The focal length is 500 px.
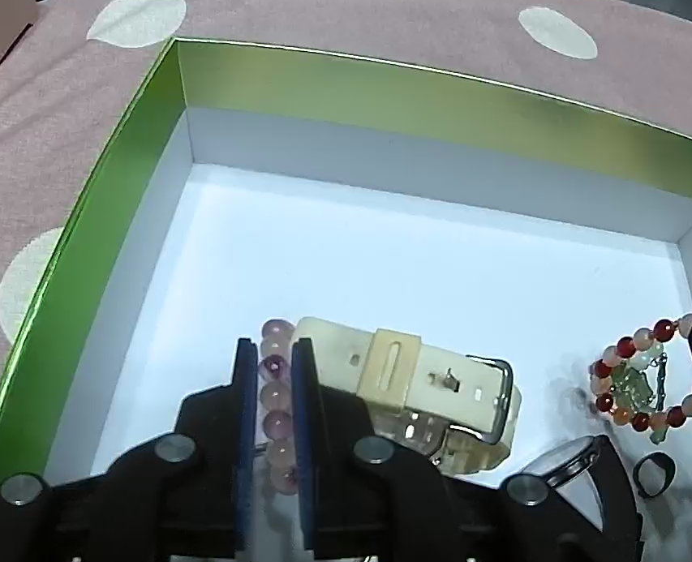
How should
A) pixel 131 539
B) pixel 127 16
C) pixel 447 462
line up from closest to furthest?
pixel 131 539, pixel 447 462, pixel 127 16

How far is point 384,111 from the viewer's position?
188mm

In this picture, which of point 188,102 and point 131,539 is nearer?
point 131,539

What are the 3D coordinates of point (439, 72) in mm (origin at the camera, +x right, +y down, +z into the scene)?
(36, -75, 170)

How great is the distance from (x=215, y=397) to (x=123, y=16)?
30.1 centimetres

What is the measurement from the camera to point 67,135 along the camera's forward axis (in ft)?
0.746

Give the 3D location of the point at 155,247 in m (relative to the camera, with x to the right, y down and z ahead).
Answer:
(-0.077, -0.013, 0.191)

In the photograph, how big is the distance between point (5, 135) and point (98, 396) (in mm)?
174

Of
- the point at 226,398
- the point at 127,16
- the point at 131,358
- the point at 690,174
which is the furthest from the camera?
the point at 127,16

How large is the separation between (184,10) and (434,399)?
0.977 feet

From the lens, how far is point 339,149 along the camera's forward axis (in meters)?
0.208

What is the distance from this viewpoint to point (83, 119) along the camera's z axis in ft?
0.768

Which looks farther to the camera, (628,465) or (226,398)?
(628,465)

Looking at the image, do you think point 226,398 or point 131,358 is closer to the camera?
point 226,398

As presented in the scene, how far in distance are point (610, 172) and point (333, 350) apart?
15.6cm

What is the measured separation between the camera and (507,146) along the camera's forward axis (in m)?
0.197

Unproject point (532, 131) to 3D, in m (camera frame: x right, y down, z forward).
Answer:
(0.078, -0.059, 0.189)

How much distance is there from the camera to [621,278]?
0.227 m

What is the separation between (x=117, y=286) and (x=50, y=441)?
60 mm

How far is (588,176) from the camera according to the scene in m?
0.206

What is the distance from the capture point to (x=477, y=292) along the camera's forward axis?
21.2 cm

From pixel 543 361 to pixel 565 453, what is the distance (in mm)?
48

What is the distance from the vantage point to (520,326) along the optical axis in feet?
0.679
